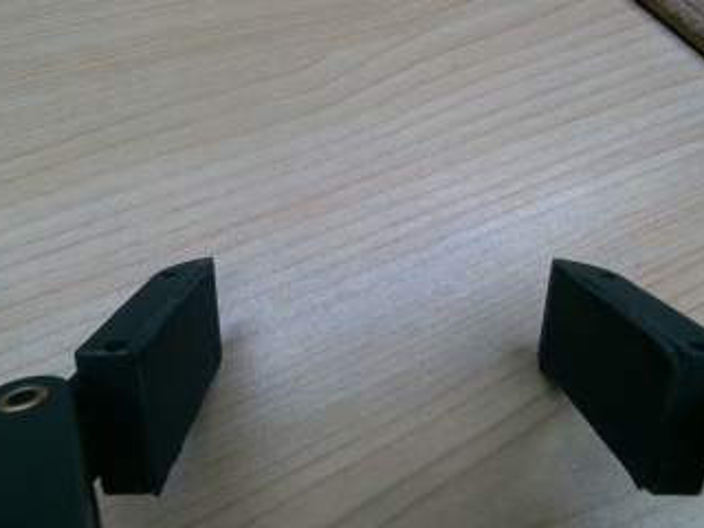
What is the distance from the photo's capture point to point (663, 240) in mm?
123

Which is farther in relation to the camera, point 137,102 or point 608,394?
point 137,102

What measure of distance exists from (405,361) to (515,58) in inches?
4.31

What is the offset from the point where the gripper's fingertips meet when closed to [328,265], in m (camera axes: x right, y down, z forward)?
(-0.011, -0.007, 0.003)

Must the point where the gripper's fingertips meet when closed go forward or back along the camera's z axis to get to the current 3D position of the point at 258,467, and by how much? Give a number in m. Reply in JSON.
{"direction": "back", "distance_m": 0.020}

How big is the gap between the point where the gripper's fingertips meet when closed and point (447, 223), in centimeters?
2.8

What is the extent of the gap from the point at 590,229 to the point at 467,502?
74 millimetres

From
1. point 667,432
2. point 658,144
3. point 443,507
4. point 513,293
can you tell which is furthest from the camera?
point 658,144

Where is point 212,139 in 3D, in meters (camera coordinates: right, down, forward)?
(-0.040, -0.035, 0.135)

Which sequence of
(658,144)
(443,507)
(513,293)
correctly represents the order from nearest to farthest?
1. (443,507)
2. (513,293)
3. (658,144)

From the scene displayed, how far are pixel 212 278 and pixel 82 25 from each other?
0.418 ft

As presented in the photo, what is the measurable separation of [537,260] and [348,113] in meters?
0.068

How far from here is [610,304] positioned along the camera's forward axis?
74 millimetres

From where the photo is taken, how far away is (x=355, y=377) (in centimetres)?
10.3

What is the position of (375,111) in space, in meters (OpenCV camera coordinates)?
(0.007, -0.045, 0.142)

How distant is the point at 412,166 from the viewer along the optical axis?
132 millimetres

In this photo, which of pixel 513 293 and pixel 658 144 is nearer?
pixel 513 293

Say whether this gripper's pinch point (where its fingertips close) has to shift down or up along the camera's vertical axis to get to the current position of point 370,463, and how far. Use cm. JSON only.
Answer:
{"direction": "down", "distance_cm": 3.2}

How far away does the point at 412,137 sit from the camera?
13.7 centimetres

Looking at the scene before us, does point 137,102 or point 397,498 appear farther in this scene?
point 137,102

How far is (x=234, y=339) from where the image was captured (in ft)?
0.349

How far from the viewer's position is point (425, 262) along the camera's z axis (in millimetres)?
117

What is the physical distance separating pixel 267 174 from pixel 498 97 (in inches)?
2.93

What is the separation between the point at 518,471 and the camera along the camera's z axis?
0.312ft

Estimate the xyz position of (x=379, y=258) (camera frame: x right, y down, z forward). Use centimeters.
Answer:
(0.7, -0.1, 11.8)

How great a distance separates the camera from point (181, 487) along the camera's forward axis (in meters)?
0.091
